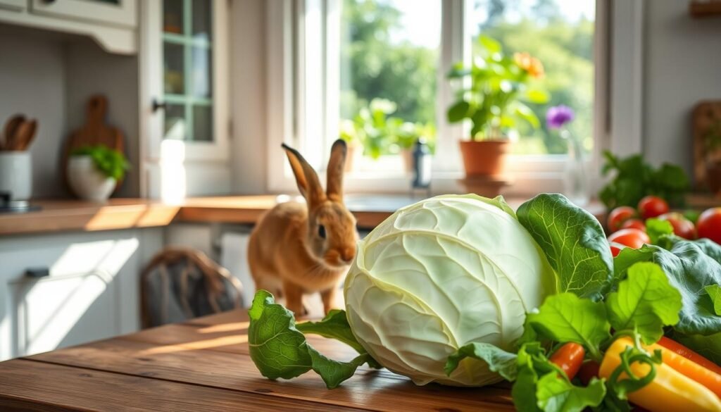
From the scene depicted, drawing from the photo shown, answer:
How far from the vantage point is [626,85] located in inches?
98.7

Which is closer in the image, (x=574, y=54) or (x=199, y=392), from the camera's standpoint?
(x=199, y=392)

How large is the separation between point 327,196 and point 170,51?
2.26 m

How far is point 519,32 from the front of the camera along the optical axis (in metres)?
2.92

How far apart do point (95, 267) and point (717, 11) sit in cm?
195

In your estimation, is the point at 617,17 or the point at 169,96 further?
the point at 169,96

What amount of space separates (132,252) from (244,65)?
105 cm

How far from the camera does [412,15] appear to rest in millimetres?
3076

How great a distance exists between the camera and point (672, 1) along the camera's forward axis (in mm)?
2463

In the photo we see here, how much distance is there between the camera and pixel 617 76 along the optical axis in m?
2.51

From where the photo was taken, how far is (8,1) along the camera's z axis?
7.76 feet

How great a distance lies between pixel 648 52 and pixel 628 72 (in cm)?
9

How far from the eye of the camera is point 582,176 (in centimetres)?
248

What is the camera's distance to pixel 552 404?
1.45ft

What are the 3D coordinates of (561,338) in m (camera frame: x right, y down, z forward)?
(0.12, 0.08, 0.49)

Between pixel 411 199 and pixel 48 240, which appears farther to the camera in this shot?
pixel 411 199

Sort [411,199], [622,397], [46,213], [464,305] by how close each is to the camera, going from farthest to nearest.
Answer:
1. [411,199]
2. [46,213]
3. [464,305]
4. [622,397]

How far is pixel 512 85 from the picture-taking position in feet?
8.57

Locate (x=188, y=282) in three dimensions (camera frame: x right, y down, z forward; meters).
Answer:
(-0.47, 0.21, 2.19)

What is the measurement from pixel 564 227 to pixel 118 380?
362mm

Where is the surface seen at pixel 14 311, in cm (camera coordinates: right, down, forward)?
(-93, 28, 216)

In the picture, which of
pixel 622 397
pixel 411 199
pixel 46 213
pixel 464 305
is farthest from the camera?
pixel 411 199

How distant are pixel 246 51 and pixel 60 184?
0.88 metres
